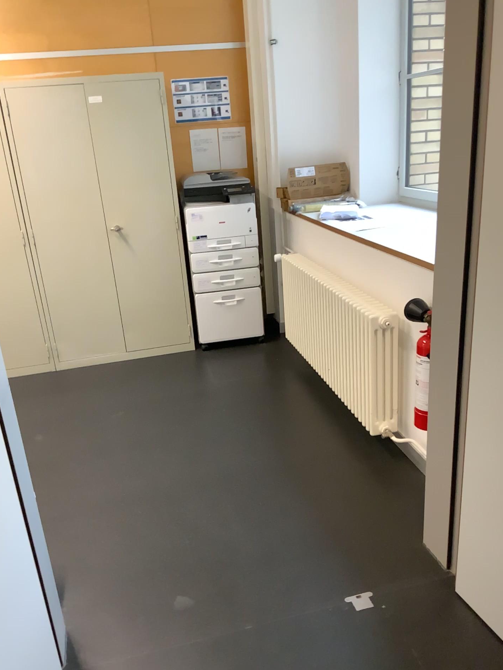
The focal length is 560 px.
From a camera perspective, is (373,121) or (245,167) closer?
(373,121)

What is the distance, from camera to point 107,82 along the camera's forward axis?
11.5 feet

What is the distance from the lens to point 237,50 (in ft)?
13.5

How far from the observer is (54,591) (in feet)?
6.09

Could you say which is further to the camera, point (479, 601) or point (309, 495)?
point (309, 495)

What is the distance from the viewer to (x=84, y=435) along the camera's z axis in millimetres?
3093

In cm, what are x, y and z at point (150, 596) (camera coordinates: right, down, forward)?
(-35, 91, 196)

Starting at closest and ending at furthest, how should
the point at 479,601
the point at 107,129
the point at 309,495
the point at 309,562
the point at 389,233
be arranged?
the point at 479,601 → the point at 309,562 → the point at 309,495 → the point at 389,233 → the point at 107,129

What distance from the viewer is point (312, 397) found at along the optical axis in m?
3.31

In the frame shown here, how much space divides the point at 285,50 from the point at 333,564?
331cm

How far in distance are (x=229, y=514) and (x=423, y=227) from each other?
5.76 feet

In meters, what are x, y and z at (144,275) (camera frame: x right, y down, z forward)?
(-0.75, -0.42, 3.97)

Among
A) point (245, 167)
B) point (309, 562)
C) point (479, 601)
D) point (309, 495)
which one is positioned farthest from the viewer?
point (245, 167)

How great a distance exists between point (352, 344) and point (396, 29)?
2218 mm

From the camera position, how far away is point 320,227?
3.32 meters

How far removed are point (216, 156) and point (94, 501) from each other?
2.81 metres

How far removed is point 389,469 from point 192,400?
1.31 metres

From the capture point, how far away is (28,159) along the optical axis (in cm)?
355

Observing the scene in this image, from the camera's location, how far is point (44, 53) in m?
3.82

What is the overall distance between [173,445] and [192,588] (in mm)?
1021

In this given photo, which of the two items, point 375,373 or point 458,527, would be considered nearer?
point 458,527

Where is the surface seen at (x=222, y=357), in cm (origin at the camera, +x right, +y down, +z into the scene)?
(-21, 16, 401)

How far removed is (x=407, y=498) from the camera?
236cm
